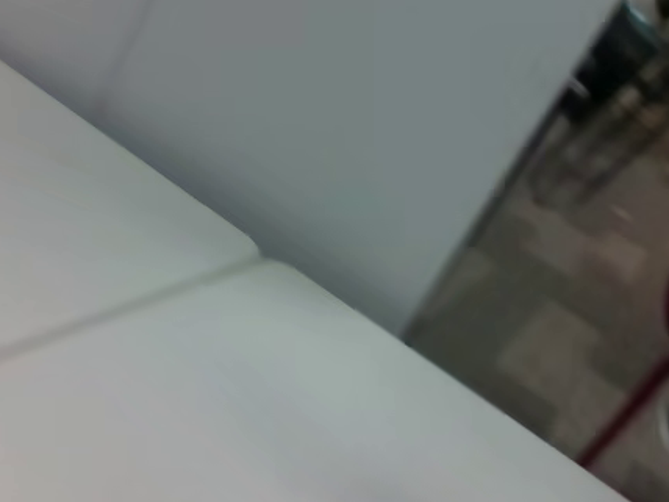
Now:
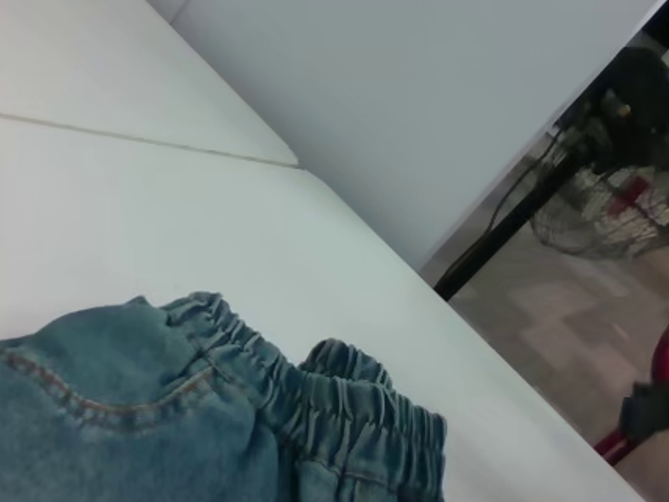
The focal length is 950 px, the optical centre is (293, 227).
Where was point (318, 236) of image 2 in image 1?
[294, 359]
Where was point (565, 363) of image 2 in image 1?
[573, 266]
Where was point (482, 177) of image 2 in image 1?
[455, 224]
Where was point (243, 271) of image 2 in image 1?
[218, 473]
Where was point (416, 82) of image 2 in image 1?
[364, 135]
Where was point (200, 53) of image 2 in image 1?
[130, 142]
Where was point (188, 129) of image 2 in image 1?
[129, 277]
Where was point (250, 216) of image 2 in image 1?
[216, 375]
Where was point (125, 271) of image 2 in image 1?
out of view
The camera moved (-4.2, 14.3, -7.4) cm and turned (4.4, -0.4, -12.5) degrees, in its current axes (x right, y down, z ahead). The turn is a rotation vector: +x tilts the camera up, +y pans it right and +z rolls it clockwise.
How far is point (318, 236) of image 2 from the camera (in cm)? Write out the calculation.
In image 1: (294, 359)
Lens distortion: small
Without the rotation = (294, 359) rotated by (-4.4, 0.4, 12.5) degrees = (264, 431)
Parallax in y = 431 − 236 = 195 px
Pixels from centre = 431 − 227 = 204 px
Depth = (focal length × move down − pixels from centre × move ahead) ÷ parallax = (950 × 14.3 − 204 × (-7.4)) ÷ 195 = (13585 − (-1509.6)) ÷ 195 = 15094.6 ÷ 195 = 77.4 cm
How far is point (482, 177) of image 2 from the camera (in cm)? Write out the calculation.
In image 1: (455, 224)
Lens distortion: small
Without the rotation = (455, 224) rotated by (-4.4, 0.4, 12.5) degrees = (451, 333)
Parallax in y = 333 − 177 = 156 px
Pixels from centre = 333 − 227 = 106 px
Depth = (focal length × move down − pixels from centre × move ahead) ÷ parallax = (950 × 14.3 − 106 × (-7.4)) ÷ 156 = (13585 − (-784.4)) ÷ 156 = 14369.4 ÷ 156 = 92.1 cm
